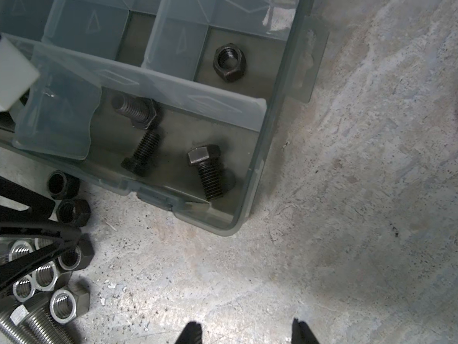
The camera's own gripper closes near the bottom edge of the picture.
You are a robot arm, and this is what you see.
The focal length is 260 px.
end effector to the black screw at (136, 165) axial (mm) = 108
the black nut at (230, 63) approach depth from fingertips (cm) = 15
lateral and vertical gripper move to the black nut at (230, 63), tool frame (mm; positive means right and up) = [-7, 78]
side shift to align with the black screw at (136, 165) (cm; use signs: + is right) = -7
